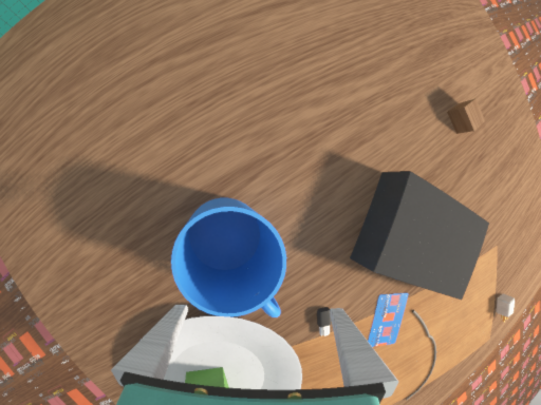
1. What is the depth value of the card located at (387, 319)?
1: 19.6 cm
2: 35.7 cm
2
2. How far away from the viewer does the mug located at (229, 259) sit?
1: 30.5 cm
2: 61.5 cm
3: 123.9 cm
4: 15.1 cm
1
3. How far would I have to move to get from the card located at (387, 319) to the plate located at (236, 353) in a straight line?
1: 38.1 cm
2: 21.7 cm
2
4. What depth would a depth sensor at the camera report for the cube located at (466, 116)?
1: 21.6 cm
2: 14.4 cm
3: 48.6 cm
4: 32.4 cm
4
